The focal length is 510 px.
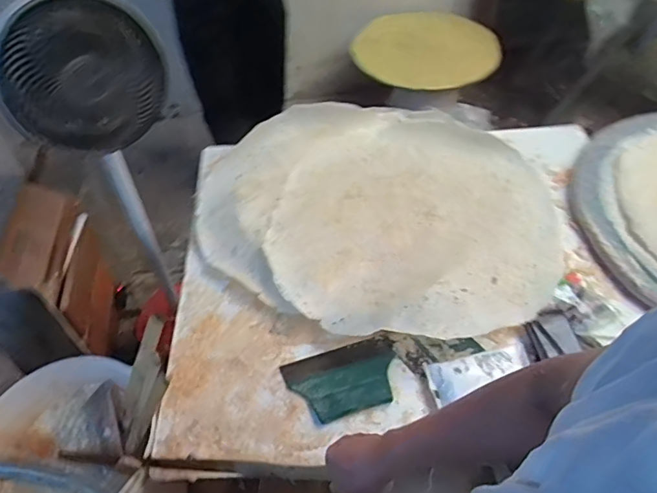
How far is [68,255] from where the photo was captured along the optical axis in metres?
1.335

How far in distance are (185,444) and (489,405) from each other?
490 mm

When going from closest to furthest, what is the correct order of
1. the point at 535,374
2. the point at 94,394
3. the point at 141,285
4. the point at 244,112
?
the point at 535,374
the point at 94,394
the point at 141,285
the point at 244,112

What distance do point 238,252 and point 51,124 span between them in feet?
1.333

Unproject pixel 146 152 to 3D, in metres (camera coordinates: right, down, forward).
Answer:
(-0.773, -0.400, 2.149)

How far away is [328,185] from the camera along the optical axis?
1.127 meters

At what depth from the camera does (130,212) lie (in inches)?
50.57

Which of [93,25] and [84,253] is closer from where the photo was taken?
[93,25]

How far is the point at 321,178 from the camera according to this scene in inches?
44.83

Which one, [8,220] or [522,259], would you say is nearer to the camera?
[522,259]

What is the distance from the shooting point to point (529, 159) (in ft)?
3.859

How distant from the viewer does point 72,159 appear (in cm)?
117.7

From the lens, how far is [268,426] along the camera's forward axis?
800mm

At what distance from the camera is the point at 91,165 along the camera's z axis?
1.191 meters

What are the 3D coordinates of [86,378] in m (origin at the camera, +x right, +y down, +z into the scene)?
(-0.437, 0.239, 0.916)

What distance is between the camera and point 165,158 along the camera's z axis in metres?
2.170

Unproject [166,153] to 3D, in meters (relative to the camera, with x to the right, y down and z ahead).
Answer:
(-0.688, -0.394, 2.149)

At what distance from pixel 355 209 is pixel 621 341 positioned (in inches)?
30.80

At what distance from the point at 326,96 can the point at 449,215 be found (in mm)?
1403

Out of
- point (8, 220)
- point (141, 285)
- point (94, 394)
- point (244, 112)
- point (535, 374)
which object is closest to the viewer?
point (535, 374)

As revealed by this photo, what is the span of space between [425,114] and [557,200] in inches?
14.29

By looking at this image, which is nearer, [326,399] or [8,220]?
[326,399]

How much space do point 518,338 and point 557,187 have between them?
1.353ft
